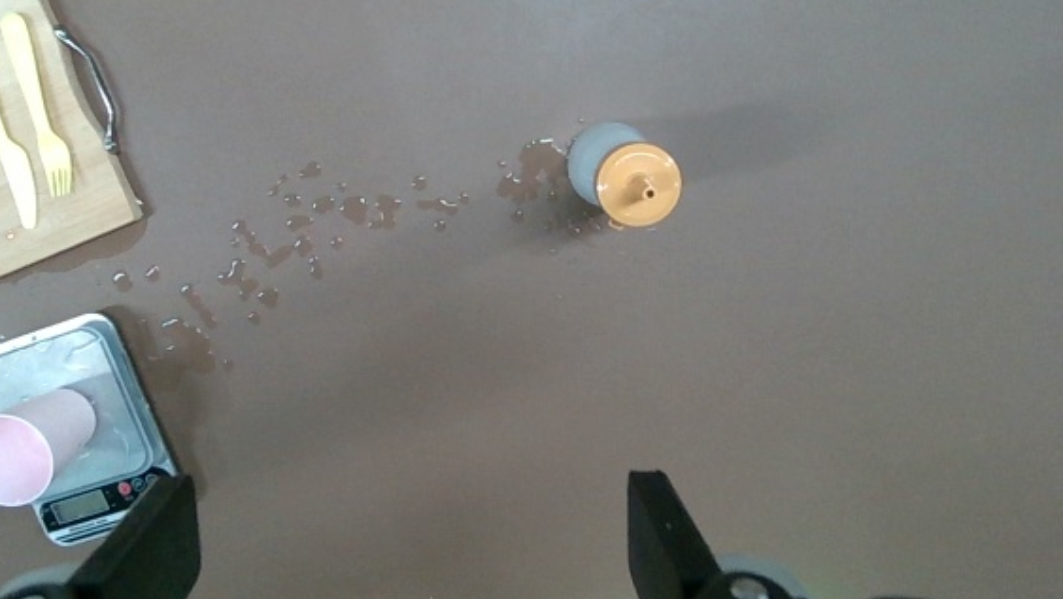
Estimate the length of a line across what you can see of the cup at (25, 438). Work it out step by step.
Real size ≈ 6.9 cm
Edges: (13, 407), (46, 488)
Size in the image = √((46 - 13)² + (488 - 407)²) = 87 px
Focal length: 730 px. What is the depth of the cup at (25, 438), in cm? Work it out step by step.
Distance = focal length × real size / size in the image = 730 × 6.9 / 87 = 57.9 cm
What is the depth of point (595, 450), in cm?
66.0
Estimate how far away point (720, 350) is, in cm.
63.6
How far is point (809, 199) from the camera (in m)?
0.610
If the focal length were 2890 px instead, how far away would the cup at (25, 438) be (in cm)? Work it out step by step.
Distance = focal length × real size / size in the image = 2890 × 6.9 / 87 = 229.2 cm
